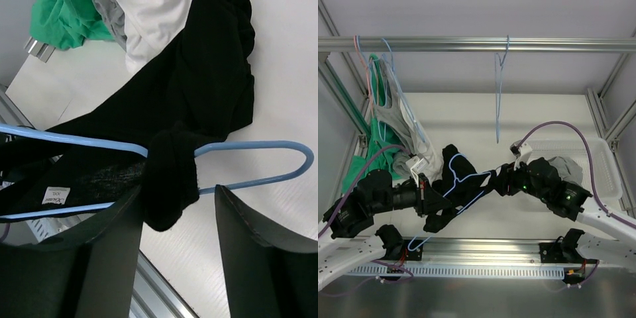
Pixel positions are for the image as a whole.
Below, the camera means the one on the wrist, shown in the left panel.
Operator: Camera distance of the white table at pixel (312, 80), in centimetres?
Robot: 30.0 centimetres
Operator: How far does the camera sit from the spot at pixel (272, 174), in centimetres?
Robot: 30.0 centimetres
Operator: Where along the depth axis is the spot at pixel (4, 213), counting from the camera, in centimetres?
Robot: 22.9 centimetres
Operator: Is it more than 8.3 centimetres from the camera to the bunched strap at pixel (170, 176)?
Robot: yes
